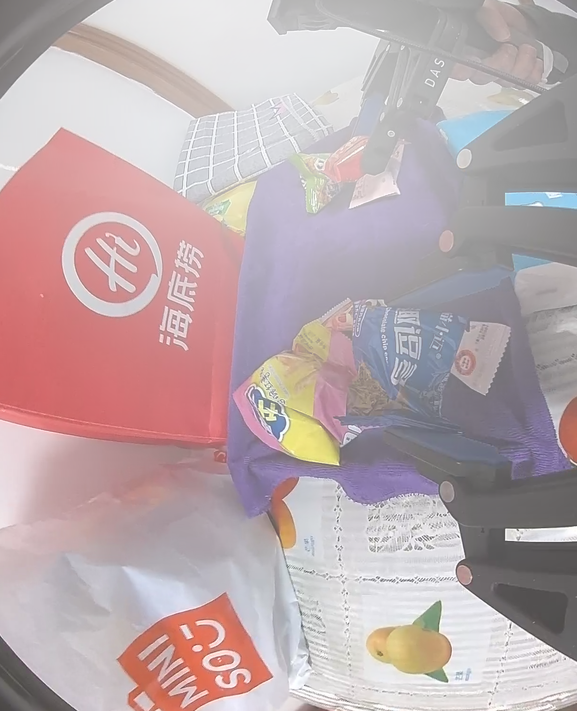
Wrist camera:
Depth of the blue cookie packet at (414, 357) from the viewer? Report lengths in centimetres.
I'd estimate 10.3 centimeters.

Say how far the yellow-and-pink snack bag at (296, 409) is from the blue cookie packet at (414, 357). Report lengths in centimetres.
Roughly 7.6 centimeters.

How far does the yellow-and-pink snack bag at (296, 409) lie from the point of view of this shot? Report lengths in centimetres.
15.9 centimeters from the camera.

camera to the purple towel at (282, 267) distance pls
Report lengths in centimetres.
I'd say 28.3 centimeters.

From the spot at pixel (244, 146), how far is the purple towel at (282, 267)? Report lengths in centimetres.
It comes to 24.8 centimeters.

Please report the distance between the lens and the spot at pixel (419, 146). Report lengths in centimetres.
It's about 21.0 centimeters away.

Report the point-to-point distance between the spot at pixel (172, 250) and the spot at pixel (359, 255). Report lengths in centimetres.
roughly 15.7 centimeters

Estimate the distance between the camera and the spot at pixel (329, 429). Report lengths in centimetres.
Approximately 16.3 centimeters.

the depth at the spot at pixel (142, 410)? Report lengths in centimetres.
The spot at pixel (142, 410) sits about 17.3 centimeters away.

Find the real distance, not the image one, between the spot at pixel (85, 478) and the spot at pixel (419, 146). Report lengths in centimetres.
Best guess: 44.9 centimeters.

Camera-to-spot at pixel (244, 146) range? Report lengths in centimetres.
Its depth is about 35.5 centimeters.

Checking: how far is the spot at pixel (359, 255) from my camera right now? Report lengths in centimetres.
23.0 centimeters, roughly.

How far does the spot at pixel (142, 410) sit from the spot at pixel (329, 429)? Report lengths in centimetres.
About 12.1 centimeters.

